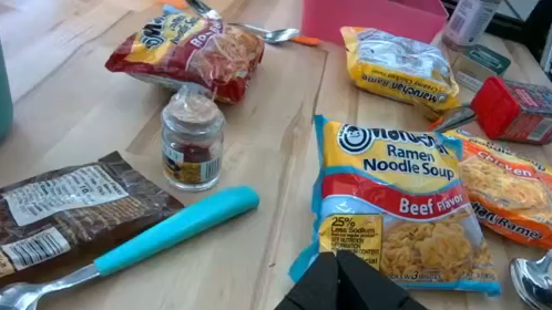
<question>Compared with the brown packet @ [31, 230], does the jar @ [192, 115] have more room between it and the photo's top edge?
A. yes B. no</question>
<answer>B. no</answer>
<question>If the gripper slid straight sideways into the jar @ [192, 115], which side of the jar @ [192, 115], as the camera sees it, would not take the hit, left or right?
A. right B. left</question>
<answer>B. left</answer>
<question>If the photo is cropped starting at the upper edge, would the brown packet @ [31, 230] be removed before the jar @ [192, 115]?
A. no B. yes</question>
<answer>A. no</answer>
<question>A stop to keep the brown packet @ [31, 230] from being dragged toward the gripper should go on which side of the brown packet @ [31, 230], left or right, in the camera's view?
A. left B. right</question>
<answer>B. right</answer>
